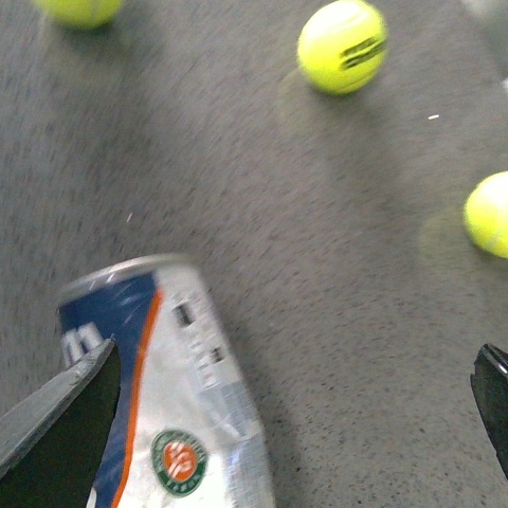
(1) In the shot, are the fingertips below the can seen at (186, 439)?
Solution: no
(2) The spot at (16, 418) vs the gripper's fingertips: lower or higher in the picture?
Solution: lower
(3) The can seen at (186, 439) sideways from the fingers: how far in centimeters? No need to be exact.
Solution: 4 left
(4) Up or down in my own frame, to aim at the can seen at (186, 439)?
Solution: down
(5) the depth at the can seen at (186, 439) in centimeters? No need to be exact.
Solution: 18
